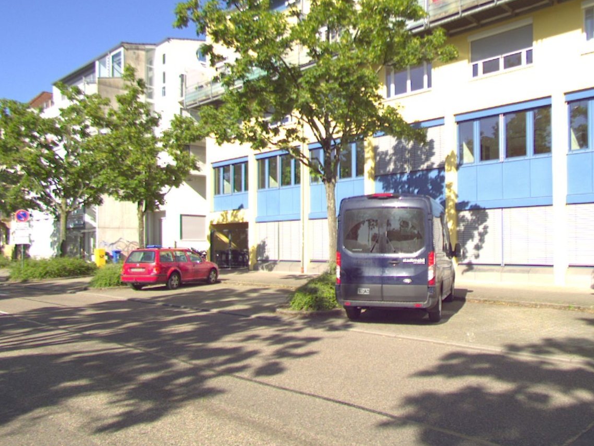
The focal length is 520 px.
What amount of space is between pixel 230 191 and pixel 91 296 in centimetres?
1451

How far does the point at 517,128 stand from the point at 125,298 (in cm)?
1668

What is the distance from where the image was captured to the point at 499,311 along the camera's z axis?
11644 mm

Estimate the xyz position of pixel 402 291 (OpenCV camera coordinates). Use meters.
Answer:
(1.94, 1.22, 9.38)

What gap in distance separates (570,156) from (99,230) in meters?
35.4

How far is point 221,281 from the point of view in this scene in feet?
75.8

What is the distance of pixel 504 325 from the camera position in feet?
31.9

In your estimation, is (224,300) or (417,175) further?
(417,175)

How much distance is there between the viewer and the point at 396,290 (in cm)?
949

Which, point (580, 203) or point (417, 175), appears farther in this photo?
point (417, 175)

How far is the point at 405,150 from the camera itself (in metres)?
20.7

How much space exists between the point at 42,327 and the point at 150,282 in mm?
7297

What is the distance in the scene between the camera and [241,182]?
2883 centimetres

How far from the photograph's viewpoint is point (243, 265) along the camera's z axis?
31.3m

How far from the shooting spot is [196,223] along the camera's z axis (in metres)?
45.7

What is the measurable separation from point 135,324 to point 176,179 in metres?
12.3

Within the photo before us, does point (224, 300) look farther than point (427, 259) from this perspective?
Yes

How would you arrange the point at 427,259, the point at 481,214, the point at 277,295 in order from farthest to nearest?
the point at 481,214 > the point at 277,295 > the point at 427,259

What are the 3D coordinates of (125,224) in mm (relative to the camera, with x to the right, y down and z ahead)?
(-13555, 148, 43429)

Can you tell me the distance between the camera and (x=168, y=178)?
71.7ft

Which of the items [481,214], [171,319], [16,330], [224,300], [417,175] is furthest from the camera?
[417,175]

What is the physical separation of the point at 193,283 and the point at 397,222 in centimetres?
1217

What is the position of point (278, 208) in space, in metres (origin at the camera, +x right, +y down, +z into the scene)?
(-0.90, -0.71, 26.51)
